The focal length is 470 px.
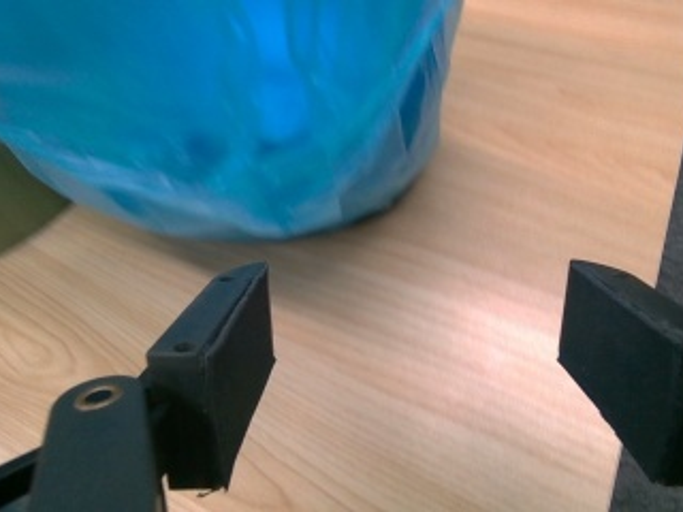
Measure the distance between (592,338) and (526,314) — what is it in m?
0.123

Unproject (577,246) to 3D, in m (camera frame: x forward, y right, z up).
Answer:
(0.220, 0.116, 0.005)

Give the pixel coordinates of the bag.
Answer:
(212, 105)

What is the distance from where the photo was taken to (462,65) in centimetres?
31.7

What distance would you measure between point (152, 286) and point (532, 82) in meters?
0.263

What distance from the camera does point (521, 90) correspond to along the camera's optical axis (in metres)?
0.294

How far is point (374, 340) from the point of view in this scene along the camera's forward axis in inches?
8.00

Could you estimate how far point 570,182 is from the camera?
24.5 centimetres

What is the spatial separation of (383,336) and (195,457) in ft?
0.457

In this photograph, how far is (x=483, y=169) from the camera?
25.6 centimetres

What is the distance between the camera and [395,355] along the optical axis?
19.8 centimetres

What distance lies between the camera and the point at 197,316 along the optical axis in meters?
0.080

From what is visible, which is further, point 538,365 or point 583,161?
point 583,161

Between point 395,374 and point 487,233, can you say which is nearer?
point 395,374

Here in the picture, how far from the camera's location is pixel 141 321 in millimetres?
222

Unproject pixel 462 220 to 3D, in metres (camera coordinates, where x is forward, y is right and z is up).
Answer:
(0.237, 0.063, 0.018)

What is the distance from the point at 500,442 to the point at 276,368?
0.095 metres

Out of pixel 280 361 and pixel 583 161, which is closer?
pixel 280 361
